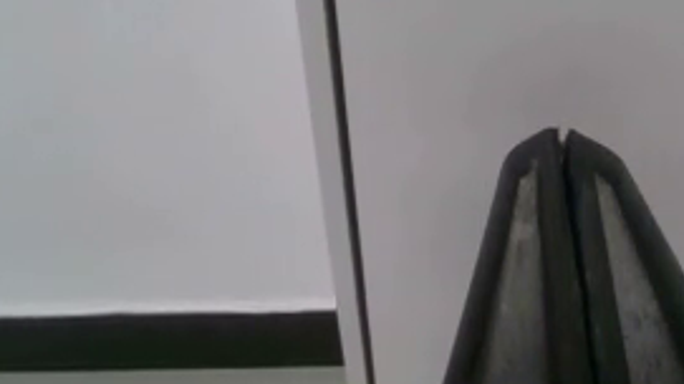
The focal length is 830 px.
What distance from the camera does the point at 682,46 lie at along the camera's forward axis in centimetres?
22.2

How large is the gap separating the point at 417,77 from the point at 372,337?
4.17 inches

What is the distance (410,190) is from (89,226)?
1.562 ft

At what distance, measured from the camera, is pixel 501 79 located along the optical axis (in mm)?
230

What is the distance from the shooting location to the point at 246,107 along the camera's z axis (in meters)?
0.600

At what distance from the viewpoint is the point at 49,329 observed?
0.749m

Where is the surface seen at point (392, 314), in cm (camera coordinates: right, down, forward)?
(1.8, 4.2, 28.9)

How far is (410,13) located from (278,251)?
0.476m

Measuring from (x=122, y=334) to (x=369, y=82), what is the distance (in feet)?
1.853

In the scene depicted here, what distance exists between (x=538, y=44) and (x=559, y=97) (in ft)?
0.062

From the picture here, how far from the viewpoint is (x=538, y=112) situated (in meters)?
0.236

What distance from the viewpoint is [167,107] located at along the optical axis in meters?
0.606

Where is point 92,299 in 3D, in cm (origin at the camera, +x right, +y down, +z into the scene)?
(-20.1, 8.9, 73.1)

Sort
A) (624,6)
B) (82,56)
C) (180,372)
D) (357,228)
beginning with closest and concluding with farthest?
(624,6), (357,228), (82,56), (180,372)

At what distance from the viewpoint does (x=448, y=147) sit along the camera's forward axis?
0.246 metres

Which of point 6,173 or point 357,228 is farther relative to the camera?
point 6,173

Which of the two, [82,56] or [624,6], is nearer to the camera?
[624,6]

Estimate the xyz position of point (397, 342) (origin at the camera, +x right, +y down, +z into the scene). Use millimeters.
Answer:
(21, 54, 299)

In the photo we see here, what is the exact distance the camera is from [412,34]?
22.3 centimetres

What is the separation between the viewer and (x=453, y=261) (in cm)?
27.3

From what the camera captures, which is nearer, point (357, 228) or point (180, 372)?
point (357, 228)

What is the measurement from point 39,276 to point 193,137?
202 mm

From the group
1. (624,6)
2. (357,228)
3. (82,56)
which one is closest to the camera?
(624,6)
